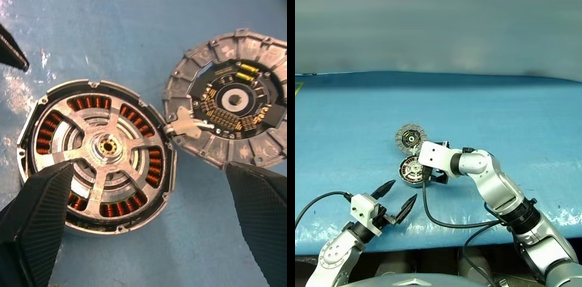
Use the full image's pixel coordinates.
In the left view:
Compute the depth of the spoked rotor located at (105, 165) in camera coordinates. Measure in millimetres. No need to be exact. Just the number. 133
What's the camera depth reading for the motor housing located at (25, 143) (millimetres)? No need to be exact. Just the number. 118
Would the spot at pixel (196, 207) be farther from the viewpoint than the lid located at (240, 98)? yes
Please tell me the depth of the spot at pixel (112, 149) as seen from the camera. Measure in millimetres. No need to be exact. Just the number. 137
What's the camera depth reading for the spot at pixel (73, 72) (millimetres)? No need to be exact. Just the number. 184
